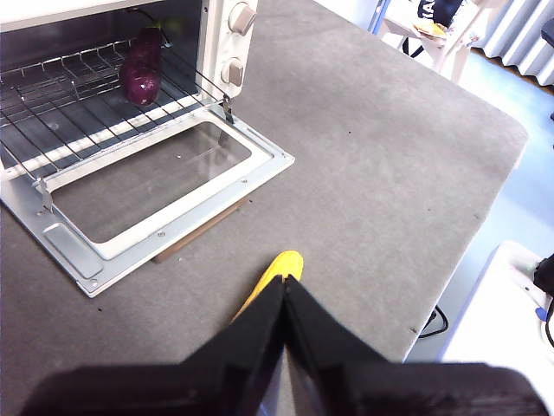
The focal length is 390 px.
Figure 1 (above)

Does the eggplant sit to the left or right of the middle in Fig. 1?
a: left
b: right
a
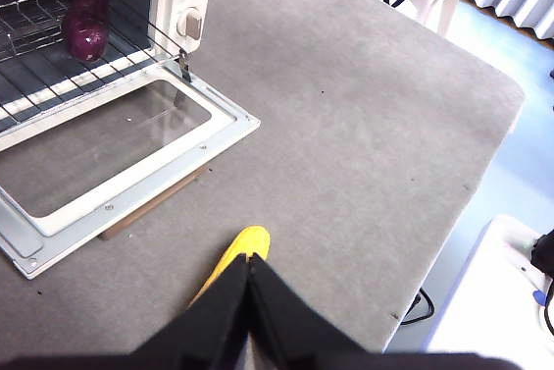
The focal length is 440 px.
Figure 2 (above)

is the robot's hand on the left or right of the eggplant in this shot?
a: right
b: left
a
